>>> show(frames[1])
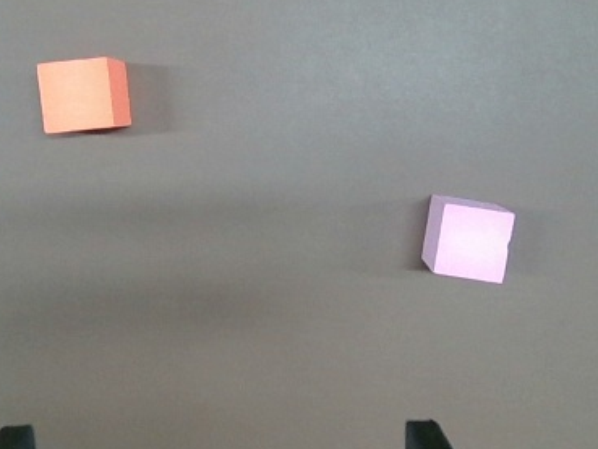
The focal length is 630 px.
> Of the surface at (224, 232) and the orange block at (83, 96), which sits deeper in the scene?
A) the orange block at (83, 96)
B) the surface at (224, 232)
B)
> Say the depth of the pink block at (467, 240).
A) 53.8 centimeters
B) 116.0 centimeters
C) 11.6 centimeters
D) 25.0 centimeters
A)
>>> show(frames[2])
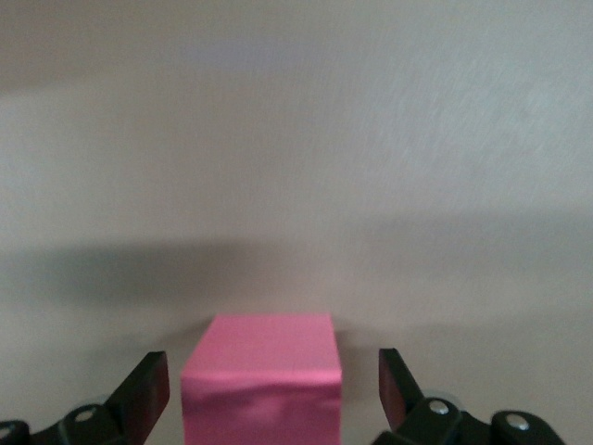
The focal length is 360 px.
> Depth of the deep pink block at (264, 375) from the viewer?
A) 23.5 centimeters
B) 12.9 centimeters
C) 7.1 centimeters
B)
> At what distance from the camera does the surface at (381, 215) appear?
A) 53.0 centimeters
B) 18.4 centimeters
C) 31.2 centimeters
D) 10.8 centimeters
B)
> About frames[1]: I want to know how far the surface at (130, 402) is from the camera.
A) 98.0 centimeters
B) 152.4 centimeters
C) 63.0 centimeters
C)
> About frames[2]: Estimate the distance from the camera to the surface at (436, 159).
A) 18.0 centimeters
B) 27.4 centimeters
A)
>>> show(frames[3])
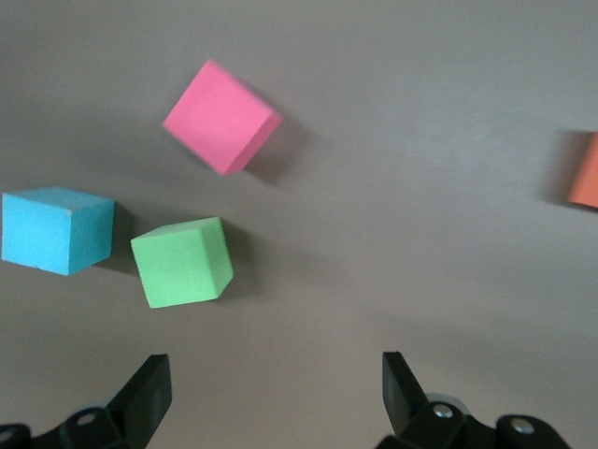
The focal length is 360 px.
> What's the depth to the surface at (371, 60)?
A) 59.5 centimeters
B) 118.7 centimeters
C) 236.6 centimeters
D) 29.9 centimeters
D)
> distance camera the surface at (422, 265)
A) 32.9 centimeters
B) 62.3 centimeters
A)
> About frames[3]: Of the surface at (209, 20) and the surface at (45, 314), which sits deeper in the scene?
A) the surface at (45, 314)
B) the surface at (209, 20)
A)
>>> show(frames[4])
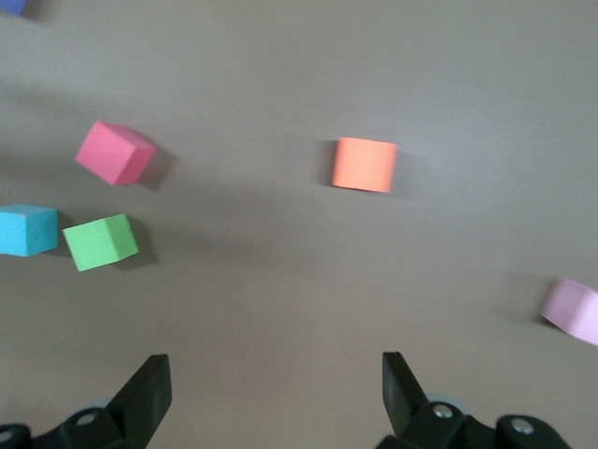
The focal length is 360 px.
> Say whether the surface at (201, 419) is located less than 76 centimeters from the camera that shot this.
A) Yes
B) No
A)
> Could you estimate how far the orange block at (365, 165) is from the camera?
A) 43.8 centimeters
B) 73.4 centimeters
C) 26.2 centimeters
A)
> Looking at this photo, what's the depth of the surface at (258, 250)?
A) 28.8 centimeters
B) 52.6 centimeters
B)
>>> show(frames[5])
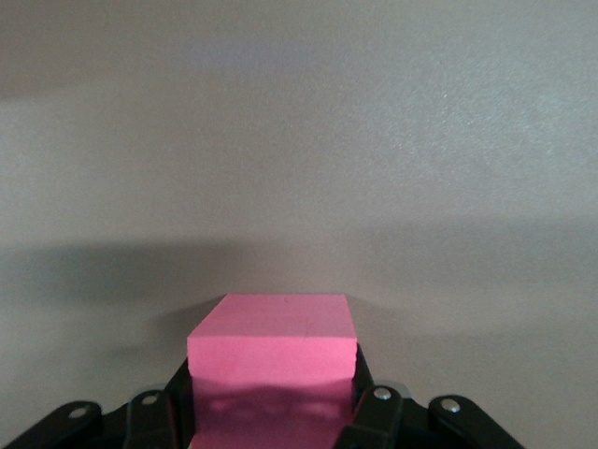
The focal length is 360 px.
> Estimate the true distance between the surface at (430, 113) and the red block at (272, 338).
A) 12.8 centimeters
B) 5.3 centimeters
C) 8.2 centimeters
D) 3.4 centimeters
A)
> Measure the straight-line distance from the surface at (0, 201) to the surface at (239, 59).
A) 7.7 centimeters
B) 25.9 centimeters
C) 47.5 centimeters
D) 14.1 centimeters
D)
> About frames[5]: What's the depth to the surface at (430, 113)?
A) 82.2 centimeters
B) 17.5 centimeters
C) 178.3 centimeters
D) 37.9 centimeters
B)
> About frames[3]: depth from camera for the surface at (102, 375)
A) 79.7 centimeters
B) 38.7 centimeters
B)
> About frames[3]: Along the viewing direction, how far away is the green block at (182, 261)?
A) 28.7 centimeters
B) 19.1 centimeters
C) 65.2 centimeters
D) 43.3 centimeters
A)
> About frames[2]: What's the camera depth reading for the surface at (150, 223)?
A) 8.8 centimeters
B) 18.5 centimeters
B)
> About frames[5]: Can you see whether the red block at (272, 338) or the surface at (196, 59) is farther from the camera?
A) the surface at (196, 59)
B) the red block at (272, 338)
A)
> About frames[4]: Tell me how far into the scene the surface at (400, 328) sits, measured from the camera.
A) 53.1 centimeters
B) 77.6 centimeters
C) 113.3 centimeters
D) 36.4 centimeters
A)
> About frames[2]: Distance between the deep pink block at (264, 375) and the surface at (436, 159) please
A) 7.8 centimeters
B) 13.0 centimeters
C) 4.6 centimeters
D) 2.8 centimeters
B)
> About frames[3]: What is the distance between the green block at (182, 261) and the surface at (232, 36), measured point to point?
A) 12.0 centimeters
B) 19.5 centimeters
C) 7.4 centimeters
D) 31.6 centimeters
B)
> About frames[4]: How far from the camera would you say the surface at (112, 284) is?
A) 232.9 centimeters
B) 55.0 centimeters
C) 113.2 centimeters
B)
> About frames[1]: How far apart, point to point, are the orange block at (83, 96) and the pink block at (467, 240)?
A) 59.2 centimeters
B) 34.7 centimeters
B)
